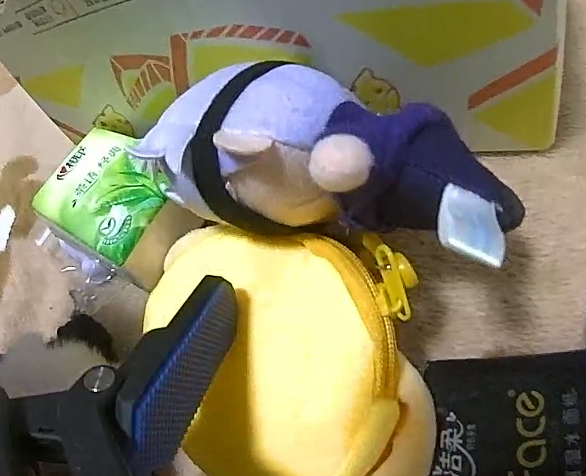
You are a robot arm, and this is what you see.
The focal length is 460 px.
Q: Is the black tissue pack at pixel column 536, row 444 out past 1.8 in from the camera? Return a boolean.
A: True
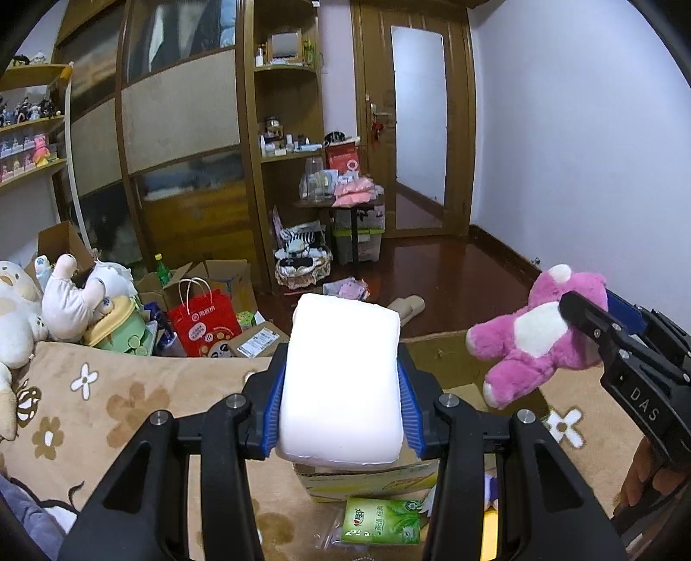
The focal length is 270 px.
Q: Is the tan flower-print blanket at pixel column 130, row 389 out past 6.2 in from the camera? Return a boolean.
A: True
